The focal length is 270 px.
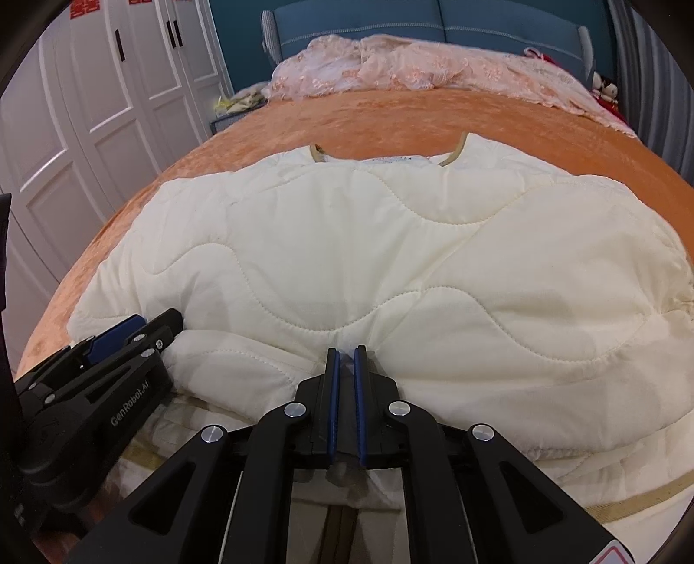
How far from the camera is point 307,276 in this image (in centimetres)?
12.7

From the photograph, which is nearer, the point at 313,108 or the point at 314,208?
the point at 314,208

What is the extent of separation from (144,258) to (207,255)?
0.08 m

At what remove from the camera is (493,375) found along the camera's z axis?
0.291ft

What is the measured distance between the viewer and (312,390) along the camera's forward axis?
0.295 feet

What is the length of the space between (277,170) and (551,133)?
21.14 inches

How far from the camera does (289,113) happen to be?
643mm

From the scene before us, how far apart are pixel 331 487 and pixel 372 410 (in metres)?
0.04

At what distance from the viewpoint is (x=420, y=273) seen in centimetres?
11.7

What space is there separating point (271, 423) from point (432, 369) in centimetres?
6.6

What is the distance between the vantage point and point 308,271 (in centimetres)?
12.7

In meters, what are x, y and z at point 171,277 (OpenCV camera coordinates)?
(-0.115, -0.009, 0.149)

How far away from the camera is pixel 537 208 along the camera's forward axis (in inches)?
3.84

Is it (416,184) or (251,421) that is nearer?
(251,421)

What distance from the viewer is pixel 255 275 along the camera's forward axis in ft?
0.43

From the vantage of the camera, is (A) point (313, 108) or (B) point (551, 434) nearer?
(B) point (551, 434)

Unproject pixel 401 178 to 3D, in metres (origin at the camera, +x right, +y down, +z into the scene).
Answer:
(0.029, -0.061, 0.134)

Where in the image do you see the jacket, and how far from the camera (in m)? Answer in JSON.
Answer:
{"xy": [390, 242], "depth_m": 0.124}
